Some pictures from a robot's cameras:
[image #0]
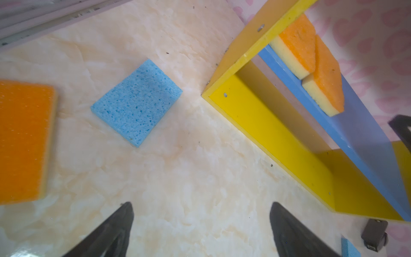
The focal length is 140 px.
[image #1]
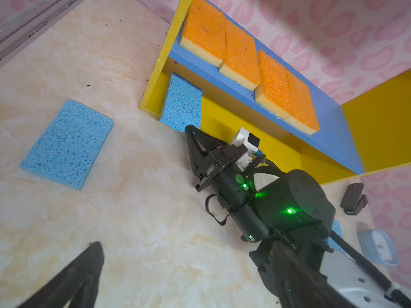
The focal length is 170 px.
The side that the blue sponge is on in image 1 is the left.
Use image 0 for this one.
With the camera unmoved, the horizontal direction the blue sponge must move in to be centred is right.
